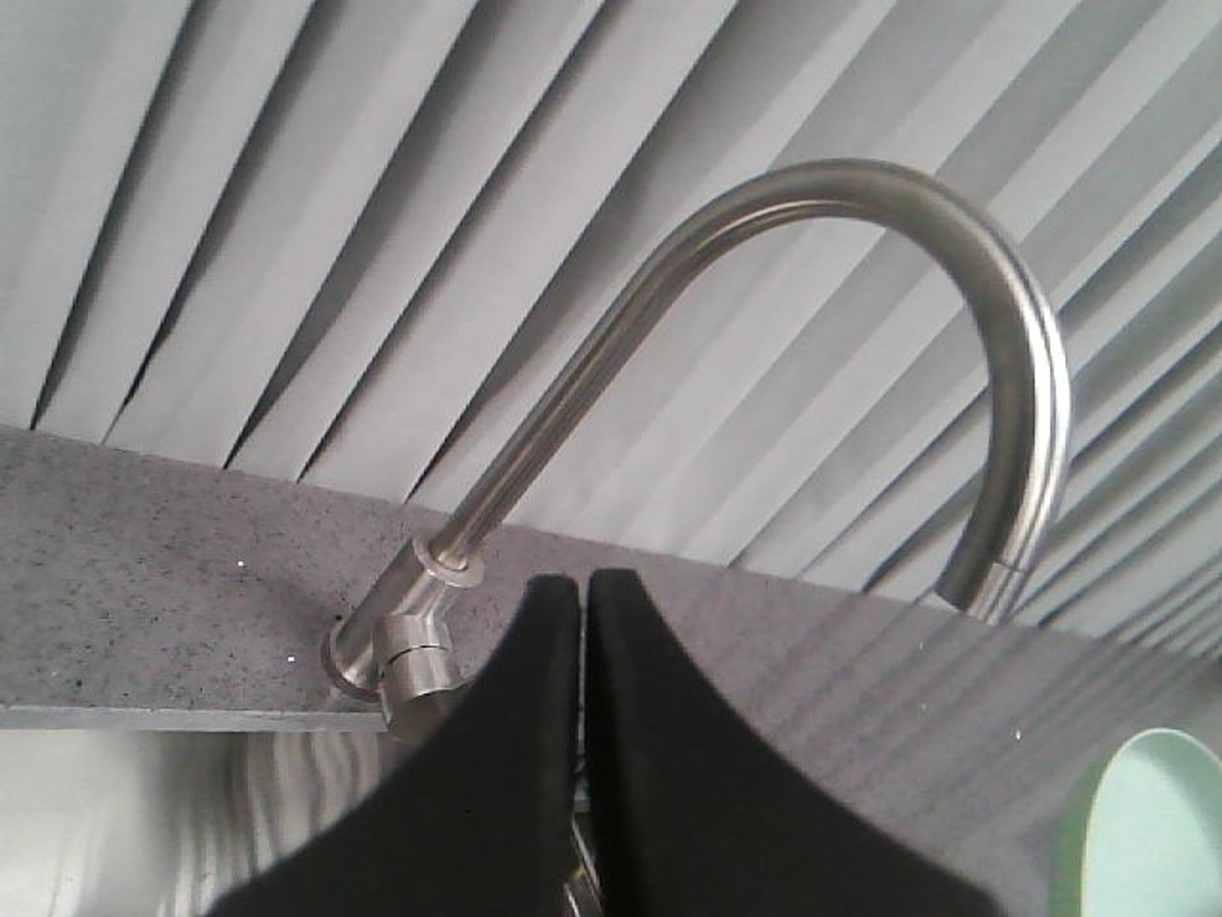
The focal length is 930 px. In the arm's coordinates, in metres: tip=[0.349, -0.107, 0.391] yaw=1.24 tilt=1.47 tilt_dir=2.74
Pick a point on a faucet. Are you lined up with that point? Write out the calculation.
Faucet: at (783, 197)
Where the gripper would land if lowered vertically: (592, 656)
Gap right in the picture: about 0.074 m
Gap up in the picture: about 0.278 m
Picture right, in the arm's axes = (cos(yaw), sin(yaw)) = (cos(1.24), sin(1.24)) = (0.325, 0.946)
Picture up, in the arm's axes = (-sin(yaw), cos(yaw)) = (-0.946, 0.325)
Move = gap right * picture right + gap up * picture up = 0.074 * (0.325, 0.946) + 0.278 * (-0.946, 0.325) = (-0.239, 0.160) m
New position = tip + move = (0.349, -0.107) + (-0.239, 0.160) = (0.110, 0.053) m
Length of the move = sqrt((-0.239)^2 + 0.160^2) = 0.288 m
Lined up (within 0.02 m)? 0.288 >= 0.02, so no
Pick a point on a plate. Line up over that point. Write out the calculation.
Plate: at (1156, 831)
Where the gripper would land if lowered vertically: (592, 656)
Gap right in the picture: about 0.394 m
Gap up in the picture: about 0.202 m, after correcting for the viewing angle (in raw pixels, the point is below the landing spot)
Picture right, in the arm's axes = (cos(yaw), sin(yaw)) = (cos(1.24), sin(1.24)) = (0.325, 0.946)
Picture up, in the arm's axes = (-sin(yaw), cos(yaw)) = (-0.946, 0.325)
Move = gap right * picture right + gap up * picture up = 0.394 * (0.325, 0.946) + 0.202 * (-0.946, 0.325) = (-0.063, 0.438) m
New position = tip + move = (0.349, -0.107) + (-0.063, 0.438) = (0.286, 0.331) m
Length of the move = sqrt((-0.063)^2 + 0.438^2) = 0.443 m
Lined up before the move (within 0.02 m)? 0.443 >= 0.02, so no
